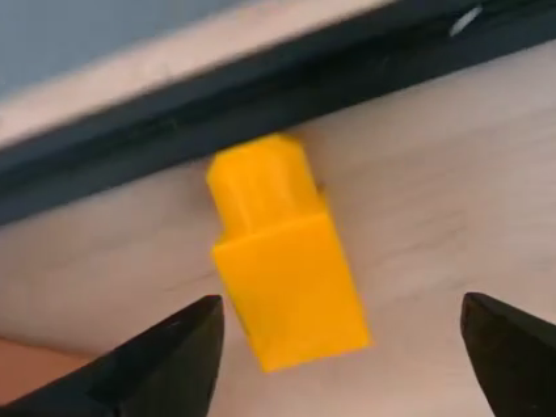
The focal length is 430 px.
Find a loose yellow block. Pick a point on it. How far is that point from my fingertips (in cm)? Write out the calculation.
Where the fingertips would meet: pixel (341, 314), depth ≈ 11.0 cm
Loose yellow block: pixel (278, 256), depth ≈ 10.4 cm
Ahead = object depth − fingertip depth = 10.4 − 11.0 = -0.6 cm
Right of the fingertips ≈ -1.6 cm
Down from the fingertips ≈ -1.5 cm
Total distance = √(ahead² + right² + down²) = √((-0.6)² + (-1.6)² + (-1.5)²) = 2.3 cm
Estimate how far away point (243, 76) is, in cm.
10.4
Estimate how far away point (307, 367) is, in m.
0.14
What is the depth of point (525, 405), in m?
0.08
